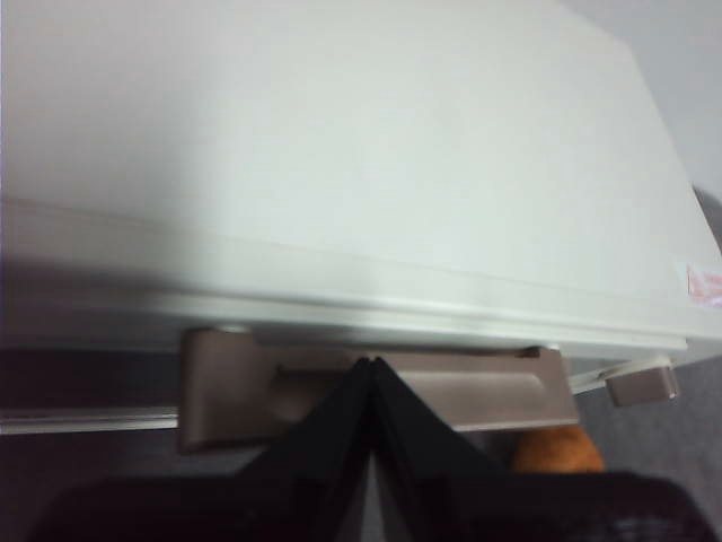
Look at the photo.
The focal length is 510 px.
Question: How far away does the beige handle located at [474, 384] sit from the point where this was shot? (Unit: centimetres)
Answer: 15.0

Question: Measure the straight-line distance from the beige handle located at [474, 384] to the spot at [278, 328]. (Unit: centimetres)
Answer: 6.2

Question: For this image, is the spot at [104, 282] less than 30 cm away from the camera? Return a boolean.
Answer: True

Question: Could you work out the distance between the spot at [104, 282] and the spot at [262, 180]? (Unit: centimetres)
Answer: 4.4

